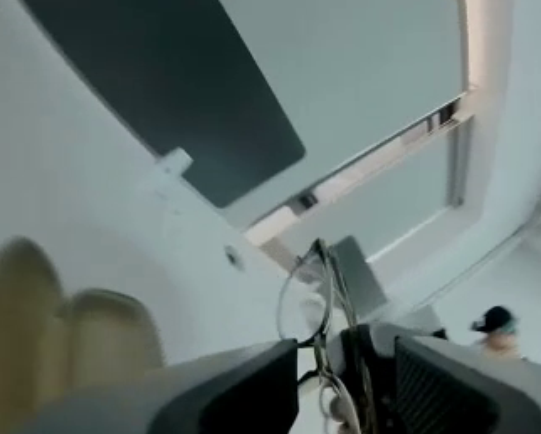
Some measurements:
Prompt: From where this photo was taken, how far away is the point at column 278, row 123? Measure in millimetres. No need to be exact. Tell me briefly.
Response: Its depth is about 487 mm.

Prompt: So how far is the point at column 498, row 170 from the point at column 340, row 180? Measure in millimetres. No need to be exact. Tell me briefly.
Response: Looks like 839 mm.

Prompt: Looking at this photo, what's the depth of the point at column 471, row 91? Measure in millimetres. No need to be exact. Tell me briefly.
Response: Its depth is about 757 mm.

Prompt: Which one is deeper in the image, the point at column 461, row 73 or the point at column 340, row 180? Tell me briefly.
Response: The point at column 340, row 180 is deeper.

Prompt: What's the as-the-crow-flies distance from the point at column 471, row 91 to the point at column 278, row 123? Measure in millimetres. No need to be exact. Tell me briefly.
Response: Roughly 896 mm.

